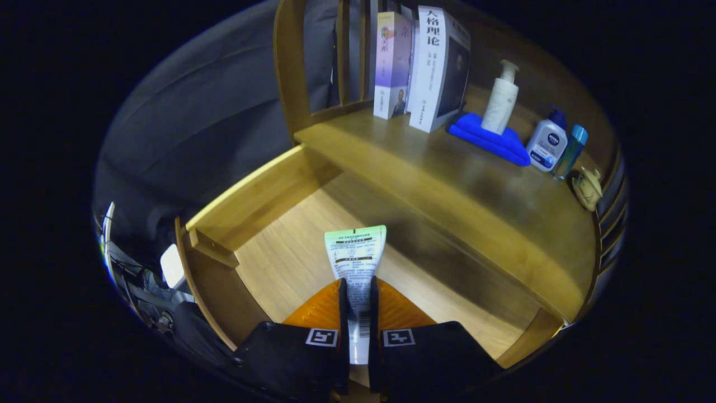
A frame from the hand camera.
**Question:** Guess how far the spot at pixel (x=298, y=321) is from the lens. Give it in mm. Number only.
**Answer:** 73

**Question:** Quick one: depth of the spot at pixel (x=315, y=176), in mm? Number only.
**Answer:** 268

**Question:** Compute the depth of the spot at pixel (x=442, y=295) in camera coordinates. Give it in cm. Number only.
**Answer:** 18.9

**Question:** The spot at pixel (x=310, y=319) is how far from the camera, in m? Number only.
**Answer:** 0.076

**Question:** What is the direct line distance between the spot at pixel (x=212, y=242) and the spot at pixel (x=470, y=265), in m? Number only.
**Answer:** 0.350

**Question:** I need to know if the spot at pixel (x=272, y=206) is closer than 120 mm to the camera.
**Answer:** No.

